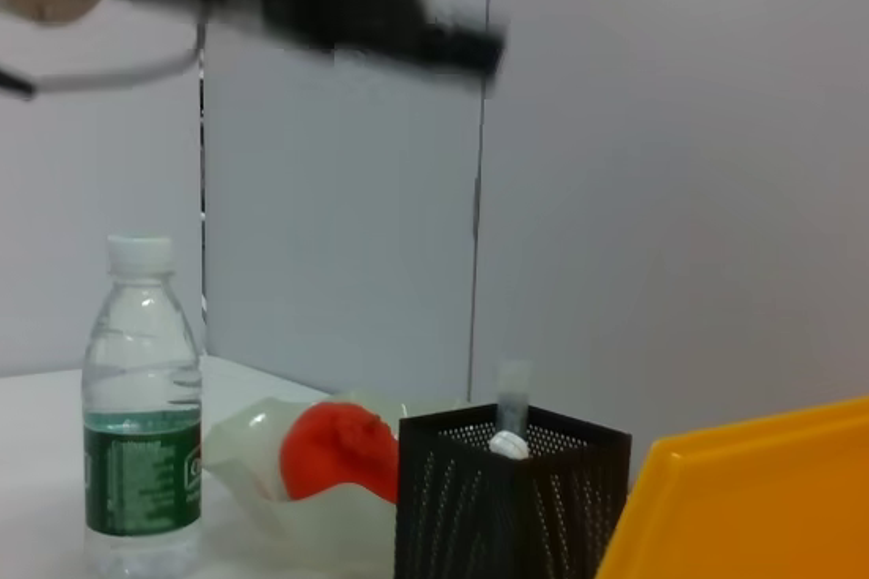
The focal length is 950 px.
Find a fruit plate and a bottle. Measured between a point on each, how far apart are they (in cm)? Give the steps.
Fruit plate: at (338, 530), depth: about 49.2 cm
Bottle: at (141, 362), depth: about 47.8 cm
Gap across the image: about 13.1 cm
Depth gap = 49.2 - 47.8 = 1.4 cm
Straight-line distance = sqrt(gap across the image^2 + depth gap^2) = sqrt(13.1^2 + 1.4^2) = 13.2 cm
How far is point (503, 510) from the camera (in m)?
0.366
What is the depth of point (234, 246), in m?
1.014
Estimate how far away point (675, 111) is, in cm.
61.9
